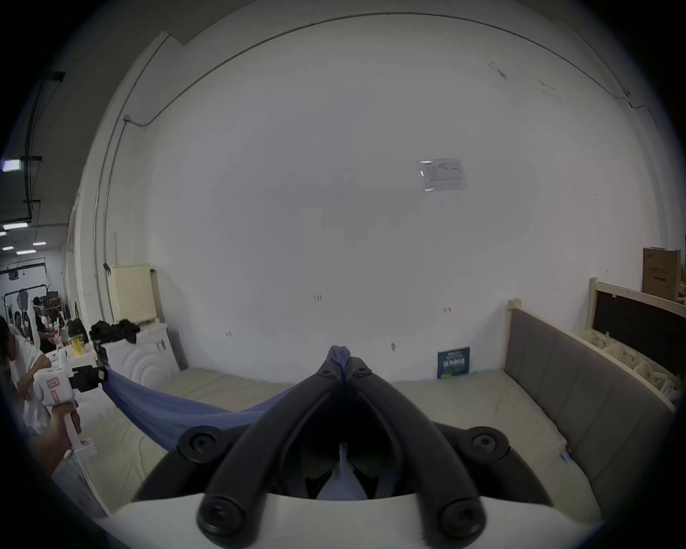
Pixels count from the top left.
Tell me the depth offset from point (433, 108) to point (277, 369). A rough figure will do.
Answer:
approximately 31 cm
closer one? point (367, 111) / point (224, 295)
Answer:
point (367, 111)
Nearer to camera: point (264, 312), or point (375, 239)?
Answer:
point (375, 239)
What is the distance between the camera and point (258, 259)? A rough figure will do.
Answer:
approximately 101 cm
